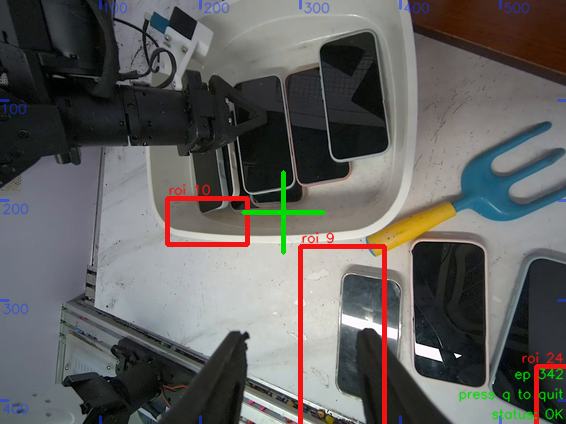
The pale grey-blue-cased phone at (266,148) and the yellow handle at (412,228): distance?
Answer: 22.3cm
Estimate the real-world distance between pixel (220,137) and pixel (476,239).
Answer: 31.3cm
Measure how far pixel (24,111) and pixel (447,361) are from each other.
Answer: 44.2cm
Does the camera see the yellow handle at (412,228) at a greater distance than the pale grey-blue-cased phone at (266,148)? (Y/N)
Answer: N
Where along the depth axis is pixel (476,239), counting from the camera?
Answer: 25.2cm
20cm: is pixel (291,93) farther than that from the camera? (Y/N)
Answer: Y
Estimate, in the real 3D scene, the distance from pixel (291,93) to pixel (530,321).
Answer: 37.5cm
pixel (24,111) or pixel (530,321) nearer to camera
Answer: pixel (24,111)
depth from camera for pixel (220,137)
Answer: 28.4cm
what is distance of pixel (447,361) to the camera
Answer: 25.6cm
